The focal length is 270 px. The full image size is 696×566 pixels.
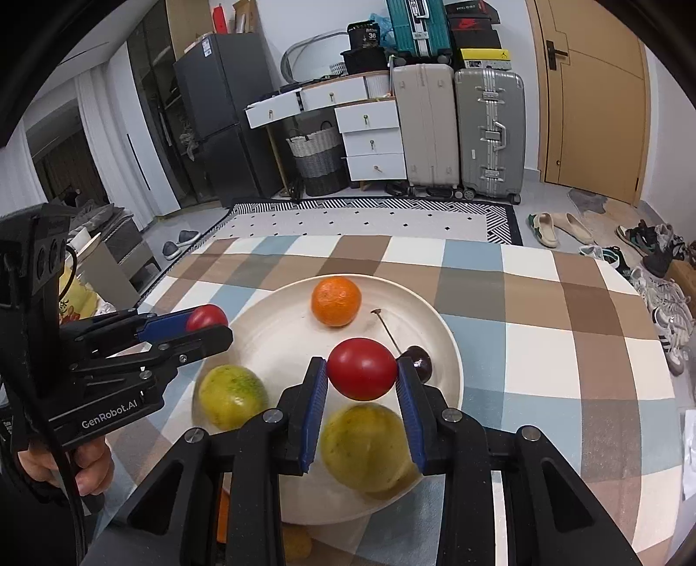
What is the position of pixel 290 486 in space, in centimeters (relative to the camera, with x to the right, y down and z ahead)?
(-4.5, 11.6, 13.6)

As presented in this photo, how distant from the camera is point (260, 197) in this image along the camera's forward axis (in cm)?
179.7

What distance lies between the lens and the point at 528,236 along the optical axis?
99.0 centimetres

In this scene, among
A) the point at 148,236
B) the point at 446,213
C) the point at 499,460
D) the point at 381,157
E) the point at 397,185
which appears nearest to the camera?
the point at 499,460

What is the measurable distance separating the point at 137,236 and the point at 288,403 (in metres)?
1.894

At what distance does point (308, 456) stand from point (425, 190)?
153.1cm

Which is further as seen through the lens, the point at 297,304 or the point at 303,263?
the point at 303,263

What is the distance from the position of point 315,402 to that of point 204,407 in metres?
0.106

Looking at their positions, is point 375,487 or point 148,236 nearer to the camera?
point 375,487

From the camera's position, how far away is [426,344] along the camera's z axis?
0.619 feet

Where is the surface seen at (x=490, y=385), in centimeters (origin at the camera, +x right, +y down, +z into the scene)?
(9.1, 5.9, 16.6)

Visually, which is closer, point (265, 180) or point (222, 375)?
point (222, 375)

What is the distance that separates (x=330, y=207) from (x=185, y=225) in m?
1.577

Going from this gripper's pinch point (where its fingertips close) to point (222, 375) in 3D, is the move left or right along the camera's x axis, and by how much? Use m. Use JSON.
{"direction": "left", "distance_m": 0.090}

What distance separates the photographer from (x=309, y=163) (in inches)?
58.26

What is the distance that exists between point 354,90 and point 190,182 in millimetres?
1868

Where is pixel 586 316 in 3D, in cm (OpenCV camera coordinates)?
(20.8, 1.3, 18.2)

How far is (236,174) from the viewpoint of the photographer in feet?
5.540

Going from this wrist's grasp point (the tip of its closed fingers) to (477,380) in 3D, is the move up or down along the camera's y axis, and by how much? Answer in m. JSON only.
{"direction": "down", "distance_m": 0.019}

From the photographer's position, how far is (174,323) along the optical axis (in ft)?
0.512

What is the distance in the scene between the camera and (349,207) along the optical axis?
1.428 meters

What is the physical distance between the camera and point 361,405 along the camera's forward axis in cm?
12.9

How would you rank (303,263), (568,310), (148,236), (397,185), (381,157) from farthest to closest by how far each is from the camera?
1. (148,236)
2. (397,185)
3. (381,157)
4. (303,263)
5. (568,310)

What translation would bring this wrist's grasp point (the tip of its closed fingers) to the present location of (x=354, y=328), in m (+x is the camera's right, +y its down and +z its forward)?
(-0.006, -0.015, 0.092)

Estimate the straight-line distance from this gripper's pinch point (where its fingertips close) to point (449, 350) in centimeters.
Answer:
6.8

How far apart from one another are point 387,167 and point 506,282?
1.365 metres

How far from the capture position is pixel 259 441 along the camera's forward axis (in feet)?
0.206
